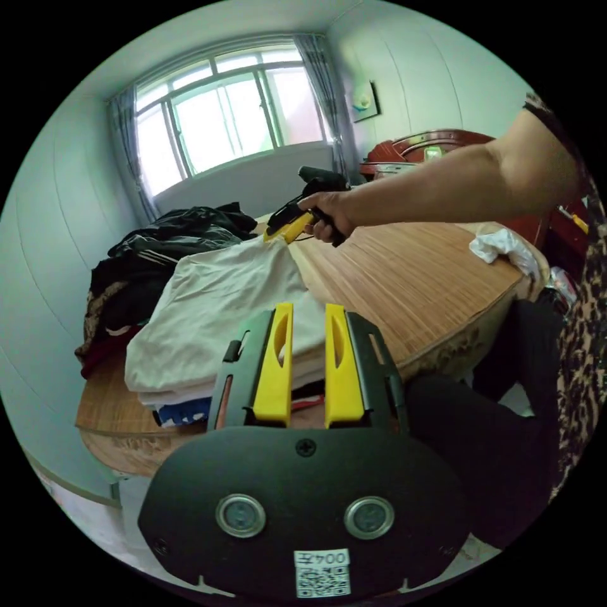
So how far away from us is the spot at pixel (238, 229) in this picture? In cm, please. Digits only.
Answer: 104.8
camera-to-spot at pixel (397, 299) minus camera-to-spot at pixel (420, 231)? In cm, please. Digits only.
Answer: -35.9
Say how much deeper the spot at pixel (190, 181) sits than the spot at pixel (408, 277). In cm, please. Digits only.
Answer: 109.8
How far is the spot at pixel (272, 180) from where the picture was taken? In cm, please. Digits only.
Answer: 203.4
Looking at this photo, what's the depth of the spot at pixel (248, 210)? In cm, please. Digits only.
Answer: 215.8
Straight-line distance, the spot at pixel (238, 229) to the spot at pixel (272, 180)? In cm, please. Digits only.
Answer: 157.5
